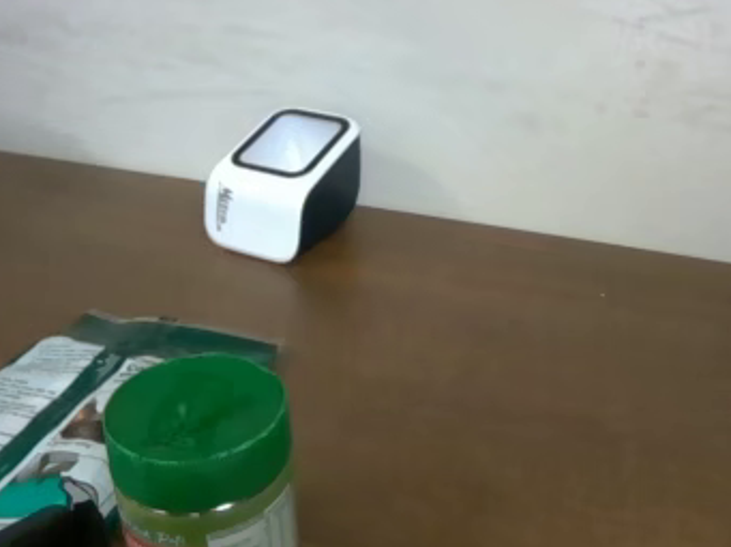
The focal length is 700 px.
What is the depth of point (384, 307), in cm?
50.0
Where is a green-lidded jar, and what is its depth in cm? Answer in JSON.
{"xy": [198, 427], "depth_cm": 24.7}
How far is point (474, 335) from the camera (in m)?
0.472
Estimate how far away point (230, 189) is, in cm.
53.9
